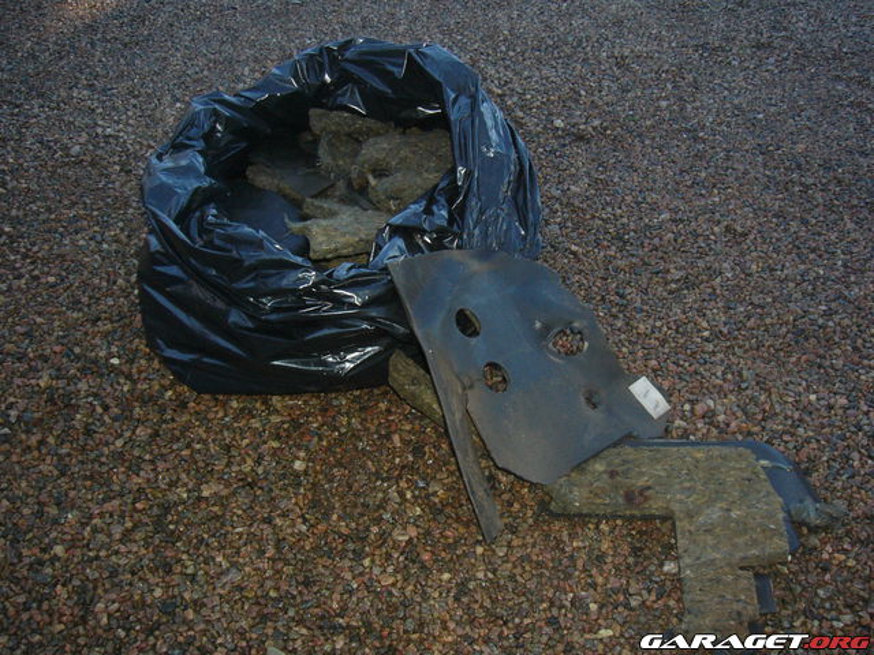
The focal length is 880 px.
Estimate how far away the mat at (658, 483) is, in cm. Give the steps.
Endpoints: (548, 505), (784, 507)
Real size ≈ 32.2 cm
Size in the image = √((784 − 548)² + (507 − 505)²) = 236 px
Distance from the camera = focal length × real size / size in the image = 880 × 32.2 / 236 = 120.1 cm
